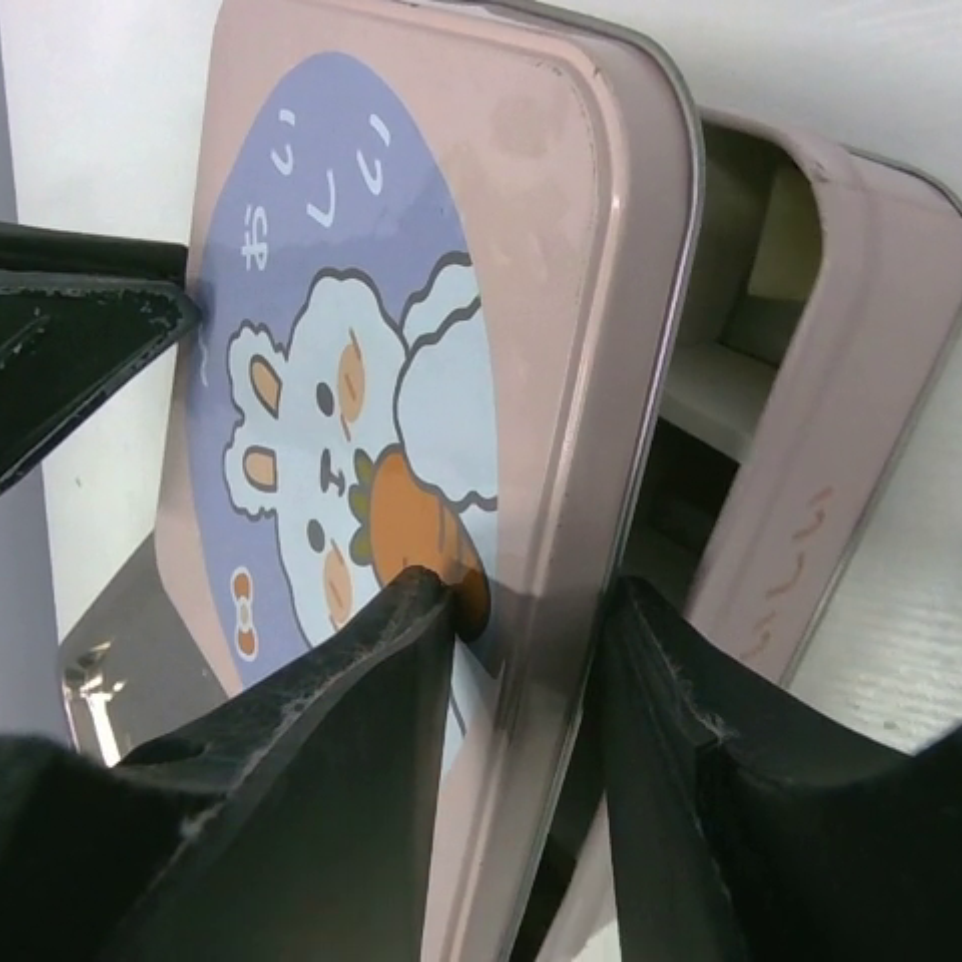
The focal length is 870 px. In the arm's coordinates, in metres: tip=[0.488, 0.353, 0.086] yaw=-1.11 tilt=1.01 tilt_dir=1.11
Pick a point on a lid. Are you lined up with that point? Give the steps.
Lid: at (449, 199)
Where the gripper would land if lowered vertically: (738, 531)
Error right in the image ~ -0.002 m
Error up in the image ~ 0.063 m
Image right, in the arm's axes = (cos(yaw), sin(yaw)) = (cos(-1.11), sin(-1.11)) = (0.445, -0.896)
Image up, in the arm's axes = (-sin(yaw), cos(yaw)) = (0.896, 0.445)
Move = error right * image right + error up * image up = -0.002 * (0.445, -0.896) + 0.063 * (0.896, 0.445) = (0.056, 0.030) m
New position = tip + move = (0.488, 0.353) + (0.056, 0.030) = (0.544, 0.383) m
Distance to move = sqrt(0.056**2 + 0.030**2) = 0.064 m
Lined up (within 0.02 m)? 0.064 >= 0.02, so no
